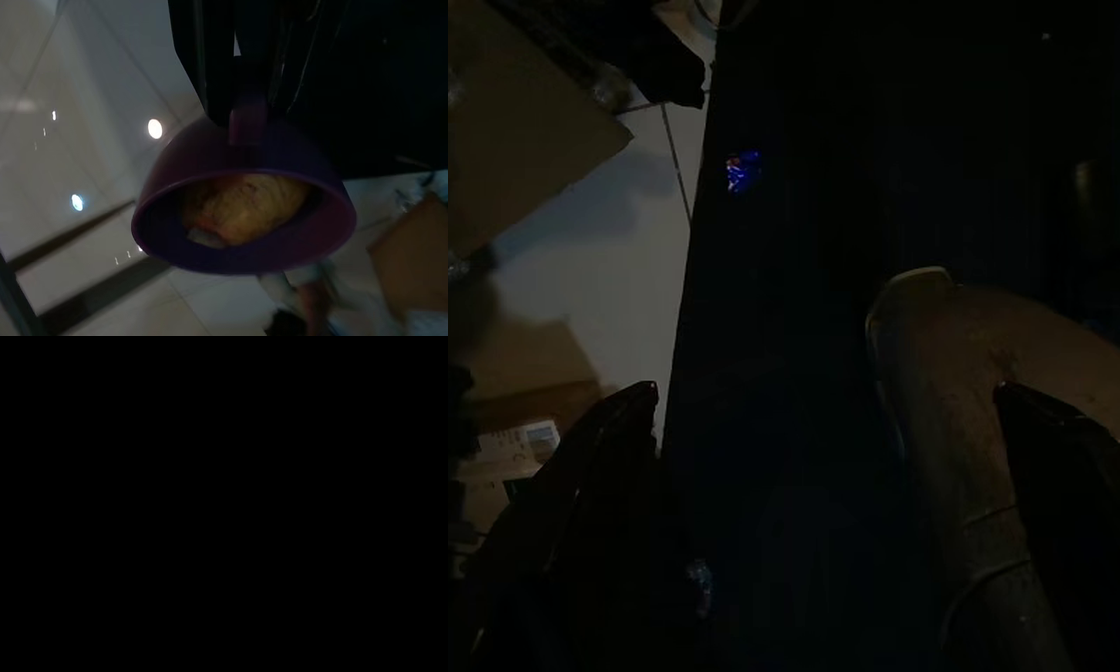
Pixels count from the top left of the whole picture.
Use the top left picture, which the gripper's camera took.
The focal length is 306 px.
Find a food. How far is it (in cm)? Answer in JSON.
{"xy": [241, 206], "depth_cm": 14.6}
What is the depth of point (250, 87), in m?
0.086
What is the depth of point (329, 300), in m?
0.987
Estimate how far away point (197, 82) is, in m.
0.075
